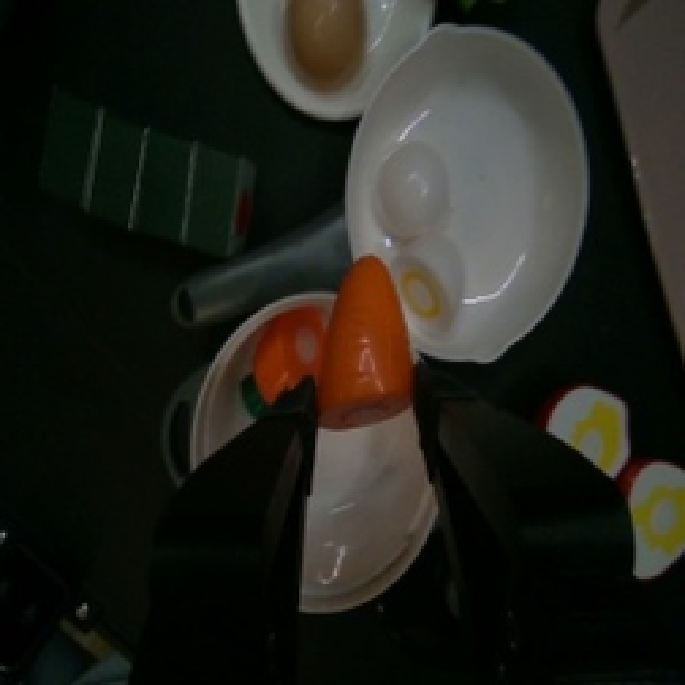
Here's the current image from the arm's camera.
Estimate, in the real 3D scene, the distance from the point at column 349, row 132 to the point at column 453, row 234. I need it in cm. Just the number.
7.8
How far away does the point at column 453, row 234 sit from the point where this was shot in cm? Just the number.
25.2
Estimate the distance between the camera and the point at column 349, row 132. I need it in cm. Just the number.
25.3
